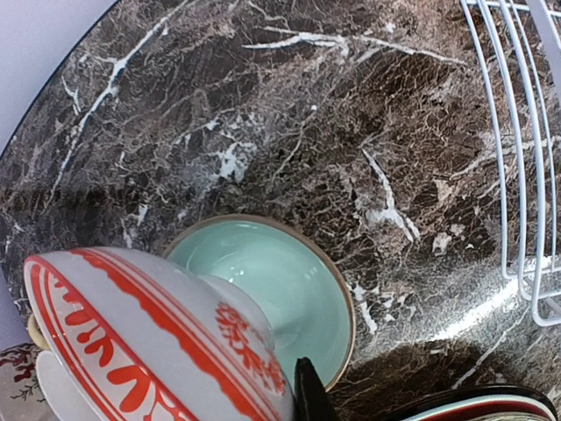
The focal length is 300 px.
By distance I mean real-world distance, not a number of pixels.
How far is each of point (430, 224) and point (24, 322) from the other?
1.655 ft

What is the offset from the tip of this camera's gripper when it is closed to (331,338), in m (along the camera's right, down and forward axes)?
(0.039, 0.036, 0.107)

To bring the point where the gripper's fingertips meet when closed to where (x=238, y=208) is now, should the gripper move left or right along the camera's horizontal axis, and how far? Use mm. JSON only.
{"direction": "left", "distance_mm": 27}

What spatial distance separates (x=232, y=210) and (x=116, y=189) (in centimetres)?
11.7

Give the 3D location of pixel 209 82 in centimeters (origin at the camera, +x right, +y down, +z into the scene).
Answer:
(-5.1, -10.2, 22.0)

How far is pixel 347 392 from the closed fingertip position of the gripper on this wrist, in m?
0.150

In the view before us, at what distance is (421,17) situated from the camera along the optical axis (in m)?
0.177

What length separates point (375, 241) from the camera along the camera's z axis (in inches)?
7.65

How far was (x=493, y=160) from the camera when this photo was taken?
17.0 centimetres

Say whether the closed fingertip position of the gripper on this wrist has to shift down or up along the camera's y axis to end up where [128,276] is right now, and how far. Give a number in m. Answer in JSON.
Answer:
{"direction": "up", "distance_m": 0.038}

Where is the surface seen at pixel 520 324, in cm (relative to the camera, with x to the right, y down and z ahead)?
(19.0, 8.7, 16.5)

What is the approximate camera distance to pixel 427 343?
18.6cm

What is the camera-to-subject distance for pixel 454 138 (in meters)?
0.177

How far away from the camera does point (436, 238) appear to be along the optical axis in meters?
0.183

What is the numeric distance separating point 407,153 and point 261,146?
102 mm

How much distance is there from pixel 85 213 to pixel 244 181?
0.172 metres

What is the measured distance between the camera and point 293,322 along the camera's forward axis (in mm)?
204

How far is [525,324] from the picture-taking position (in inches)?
6.46

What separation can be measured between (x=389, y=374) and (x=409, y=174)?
0.485 feet

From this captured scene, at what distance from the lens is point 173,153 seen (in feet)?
0.753

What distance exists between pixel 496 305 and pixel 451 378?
2.60 inches

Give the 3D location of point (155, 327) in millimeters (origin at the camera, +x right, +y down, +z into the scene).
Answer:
(-26, 25, 59)

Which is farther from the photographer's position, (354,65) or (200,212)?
(200,212)
